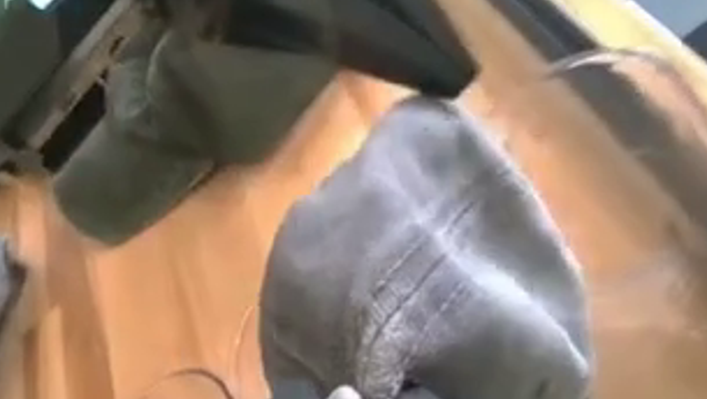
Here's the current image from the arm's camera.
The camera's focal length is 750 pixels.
Q1. Do you think the surface at 59,318 or the surface at 381,381 is closer to the camera?
A1. surface at 381,381

Q2. How far away does the surface at 47,107 sit from the point where this was shot? [inches] Digits only.
A2. 7.3

Q3. Given 9.1 inches, is the surface at 33,110 nearer the camera than that? (Y/N)
A3. Y

Q4. Measure the surface at 620,15 to the surface at 33,110, straight line. [inches] Digits only.
A4. 12.0

Q5. Farther one, the surface at 202,307 or the surface at 620,15?
A5. surface at 202,307

Q6. How far back from the lens is the surface at 181,339? [inches] Digits only.
A6. 17.6

